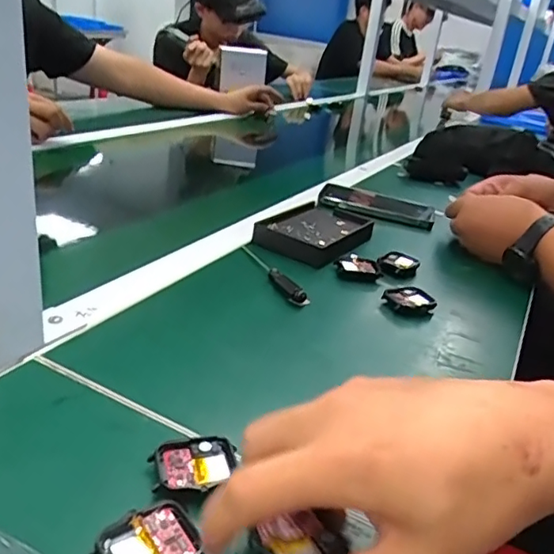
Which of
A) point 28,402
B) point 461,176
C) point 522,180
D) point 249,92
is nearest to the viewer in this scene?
point 28,402

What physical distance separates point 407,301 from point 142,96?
1.078m

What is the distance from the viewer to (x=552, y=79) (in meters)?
2.023

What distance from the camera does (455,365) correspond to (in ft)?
1.490

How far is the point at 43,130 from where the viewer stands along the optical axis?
878 mm

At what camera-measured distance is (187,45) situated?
1636mm

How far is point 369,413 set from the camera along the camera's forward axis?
0.228 meters

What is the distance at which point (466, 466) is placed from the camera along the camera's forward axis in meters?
0.211

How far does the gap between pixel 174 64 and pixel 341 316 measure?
143.6 cm

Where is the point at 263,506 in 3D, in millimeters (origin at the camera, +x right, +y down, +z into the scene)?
(-5, 89, 214)

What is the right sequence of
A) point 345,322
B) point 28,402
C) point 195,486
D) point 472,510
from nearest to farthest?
point 472,510 → point 195,486 → point 28,402 → point 345,322

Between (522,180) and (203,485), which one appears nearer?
(203,485)

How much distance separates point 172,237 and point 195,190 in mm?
258

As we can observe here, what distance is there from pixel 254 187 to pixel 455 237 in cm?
104.2

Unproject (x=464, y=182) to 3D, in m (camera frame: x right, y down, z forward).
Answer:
(0.357, -0.181, 1.061)

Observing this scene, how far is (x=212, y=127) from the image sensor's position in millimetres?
1466

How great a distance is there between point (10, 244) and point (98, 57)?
109.4 cm

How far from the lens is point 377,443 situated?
0.215m

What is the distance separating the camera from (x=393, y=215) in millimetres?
775

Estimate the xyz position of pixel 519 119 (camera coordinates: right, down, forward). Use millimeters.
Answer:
(938, -610, 2149)

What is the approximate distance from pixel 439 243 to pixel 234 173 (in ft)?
3.274

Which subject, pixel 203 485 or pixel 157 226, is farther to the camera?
pixel 157 226
